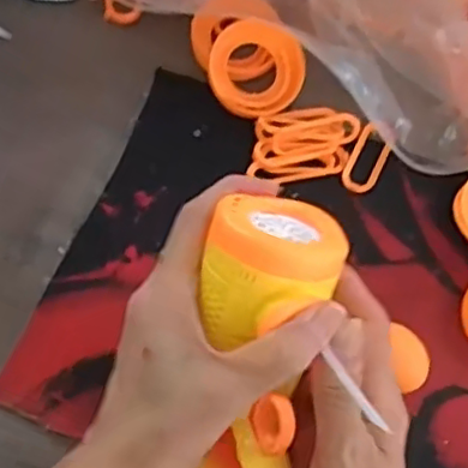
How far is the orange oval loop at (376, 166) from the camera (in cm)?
44.5
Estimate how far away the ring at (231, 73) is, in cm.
45.4
